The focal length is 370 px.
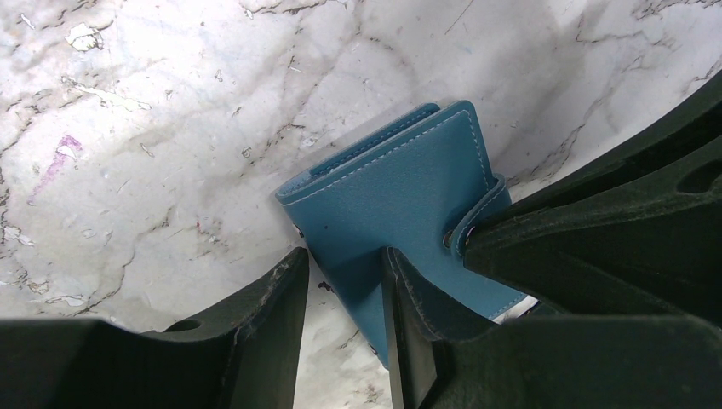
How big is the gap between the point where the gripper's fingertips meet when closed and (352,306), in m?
0.02

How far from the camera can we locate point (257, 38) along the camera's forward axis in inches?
4.82

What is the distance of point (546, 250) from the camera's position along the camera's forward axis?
0.12 metres

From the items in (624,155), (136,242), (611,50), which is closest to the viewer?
(624,155)

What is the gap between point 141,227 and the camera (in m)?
0.13

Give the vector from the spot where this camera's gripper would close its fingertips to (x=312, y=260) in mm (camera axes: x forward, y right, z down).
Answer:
(7, -15, 3)

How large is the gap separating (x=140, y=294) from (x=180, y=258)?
2.1cm

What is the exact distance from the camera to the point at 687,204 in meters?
0.08

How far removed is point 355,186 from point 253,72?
0.05 metres

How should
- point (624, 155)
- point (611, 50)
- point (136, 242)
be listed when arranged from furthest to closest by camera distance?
point (611, 50)
point (136, 242)
point (624, 155)

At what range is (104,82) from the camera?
0.11 meters

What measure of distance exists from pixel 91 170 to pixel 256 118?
5.6 cm

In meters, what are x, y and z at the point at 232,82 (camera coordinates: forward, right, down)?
(0.124, -0.045, -0.043)

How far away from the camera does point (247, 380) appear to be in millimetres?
67

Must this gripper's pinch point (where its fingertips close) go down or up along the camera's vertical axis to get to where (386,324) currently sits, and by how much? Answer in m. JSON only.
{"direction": "down", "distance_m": 0.022}

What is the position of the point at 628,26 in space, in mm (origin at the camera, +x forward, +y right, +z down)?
(167, 121, -83)

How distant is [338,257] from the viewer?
0.469ft

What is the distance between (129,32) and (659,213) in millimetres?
156

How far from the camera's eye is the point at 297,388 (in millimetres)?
177

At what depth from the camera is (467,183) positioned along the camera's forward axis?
0.479ft

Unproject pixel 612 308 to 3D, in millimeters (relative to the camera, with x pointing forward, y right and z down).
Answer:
(115, 78, 31)

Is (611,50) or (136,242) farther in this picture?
(611,50)

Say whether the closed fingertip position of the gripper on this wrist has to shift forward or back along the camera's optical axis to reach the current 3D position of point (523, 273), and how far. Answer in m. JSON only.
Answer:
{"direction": "back", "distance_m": 0.019}

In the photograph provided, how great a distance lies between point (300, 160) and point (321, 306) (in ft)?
0.22

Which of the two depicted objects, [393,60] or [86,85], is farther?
[393,60]

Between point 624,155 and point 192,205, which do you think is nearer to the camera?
point 624,155
